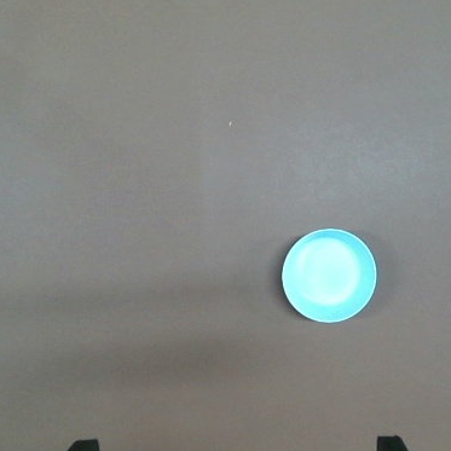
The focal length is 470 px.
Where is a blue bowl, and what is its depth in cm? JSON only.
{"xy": [330, 272], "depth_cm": 63.7}
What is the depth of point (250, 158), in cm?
62.4
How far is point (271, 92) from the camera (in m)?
0.612
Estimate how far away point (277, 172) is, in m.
0.625
